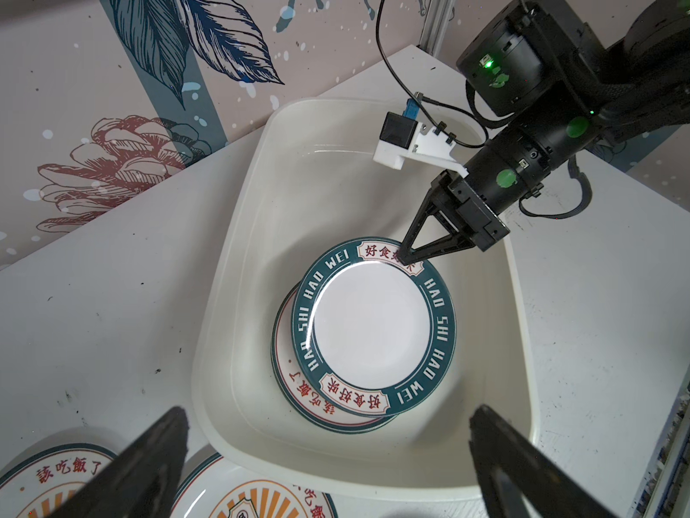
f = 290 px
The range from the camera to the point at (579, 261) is 46.4 cm.
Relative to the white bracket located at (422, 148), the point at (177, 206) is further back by 16.2 cm.
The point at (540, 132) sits 24.9 cm from the camera.
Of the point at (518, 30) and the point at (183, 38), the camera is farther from the point at (183, 38).
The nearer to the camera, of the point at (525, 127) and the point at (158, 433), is the point at (158, 433).
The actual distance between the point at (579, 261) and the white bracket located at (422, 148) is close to 34.8 cm.
